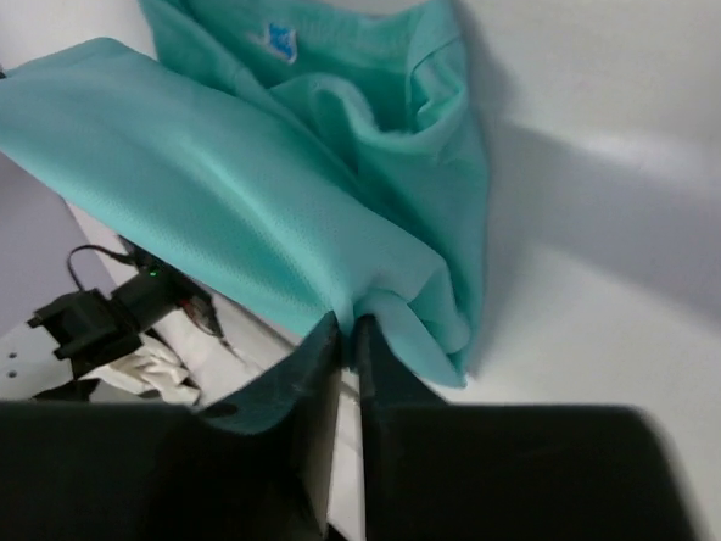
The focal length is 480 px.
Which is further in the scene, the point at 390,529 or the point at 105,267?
the point at 105,267

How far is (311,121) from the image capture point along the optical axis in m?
0.210

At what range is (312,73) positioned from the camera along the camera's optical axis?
0.657 feet

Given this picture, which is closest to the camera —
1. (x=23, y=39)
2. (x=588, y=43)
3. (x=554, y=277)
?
(x=588, y=43)

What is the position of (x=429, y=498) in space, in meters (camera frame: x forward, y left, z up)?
(0.030, -0.004, -0.014)

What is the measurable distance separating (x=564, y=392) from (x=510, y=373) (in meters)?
0.029

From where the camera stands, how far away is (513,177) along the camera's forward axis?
0.177 meters

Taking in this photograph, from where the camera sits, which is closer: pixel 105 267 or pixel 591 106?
pixel 591 106

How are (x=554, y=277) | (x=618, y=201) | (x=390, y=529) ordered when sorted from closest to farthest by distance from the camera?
(x=390, y=529)
(x=618, y=201)
(x=554, y=277)

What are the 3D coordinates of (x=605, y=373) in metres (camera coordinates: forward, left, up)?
(0.205, -0.106, -0.045)

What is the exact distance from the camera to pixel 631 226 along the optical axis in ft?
0.514

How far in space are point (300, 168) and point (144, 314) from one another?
45.2 centimetres

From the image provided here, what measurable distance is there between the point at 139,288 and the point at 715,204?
566mm

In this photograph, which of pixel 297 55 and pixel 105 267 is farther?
pixel 105 267

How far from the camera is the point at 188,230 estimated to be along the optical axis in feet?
0.589

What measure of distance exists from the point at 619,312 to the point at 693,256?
39mm

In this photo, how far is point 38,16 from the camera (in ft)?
1.302

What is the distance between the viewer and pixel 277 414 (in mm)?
72

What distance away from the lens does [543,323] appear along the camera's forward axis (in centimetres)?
21.2

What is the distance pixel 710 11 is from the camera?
0.364 ft

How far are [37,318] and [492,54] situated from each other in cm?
53.4

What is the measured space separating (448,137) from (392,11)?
0.165 ft

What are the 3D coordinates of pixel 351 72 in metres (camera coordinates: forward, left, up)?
(0.191, 0.004, 0.080)
